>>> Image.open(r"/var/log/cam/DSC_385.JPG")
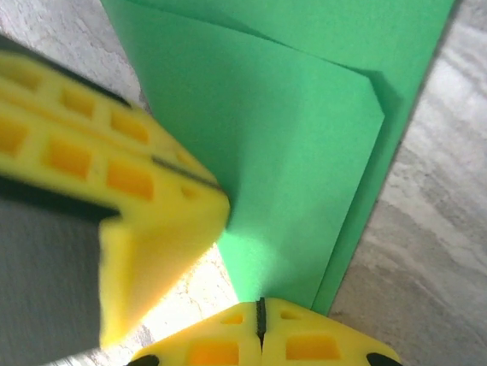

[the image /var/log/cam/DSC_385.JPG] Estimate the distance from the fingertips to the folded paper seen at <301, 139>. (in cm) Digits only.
5

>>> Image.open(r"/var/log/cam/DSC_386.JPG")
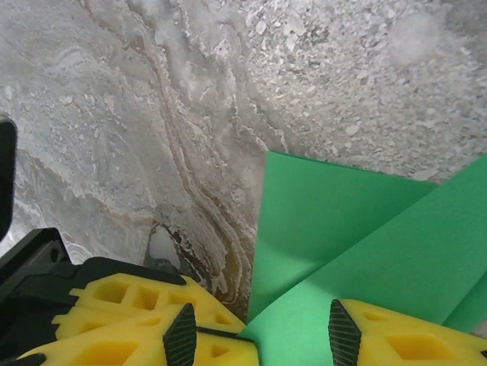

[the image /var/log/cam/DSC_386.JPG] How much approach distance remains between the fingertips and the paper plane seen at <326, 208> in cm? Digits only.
2

